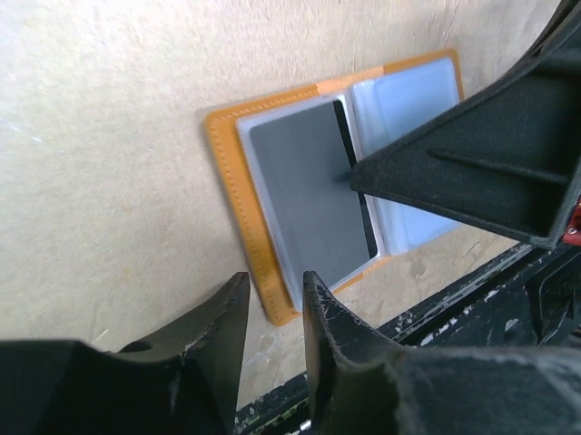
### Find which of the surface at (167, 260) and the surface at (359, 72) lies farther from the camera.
surface at (359, 72)

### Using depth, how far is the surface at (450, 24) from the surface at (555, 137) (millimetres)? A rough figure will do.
121

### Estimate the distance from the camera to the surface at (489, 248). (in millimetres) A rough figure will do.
256

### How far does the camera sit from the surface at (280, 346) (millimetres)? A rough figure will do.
178

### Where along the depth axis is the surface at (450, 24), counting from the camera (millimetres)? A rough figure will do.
207

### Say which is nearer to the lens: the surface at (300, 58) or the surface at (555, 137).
surface at (555, 137)

